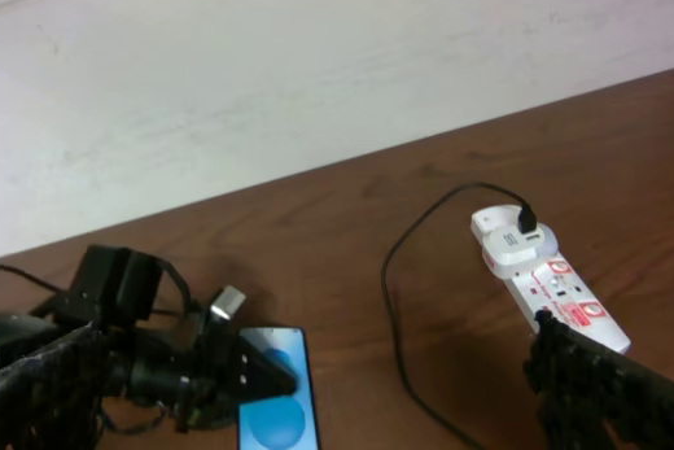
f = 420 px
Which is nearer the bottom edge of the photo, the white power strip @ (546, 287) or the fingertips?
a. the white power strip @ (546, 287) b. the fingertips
b.
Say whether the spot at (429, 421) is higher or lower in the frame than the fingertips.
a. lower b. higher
a.
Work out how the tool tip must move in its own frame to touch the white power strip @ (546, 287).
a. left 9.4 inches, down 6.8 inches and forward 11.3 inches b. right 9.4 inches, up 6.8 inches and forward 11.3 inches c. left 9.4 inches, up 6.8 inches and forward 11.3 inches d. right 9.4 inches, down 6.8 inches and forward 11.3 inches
d.
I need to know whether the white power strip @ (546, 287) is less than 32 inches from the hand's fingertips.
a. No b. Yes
b.
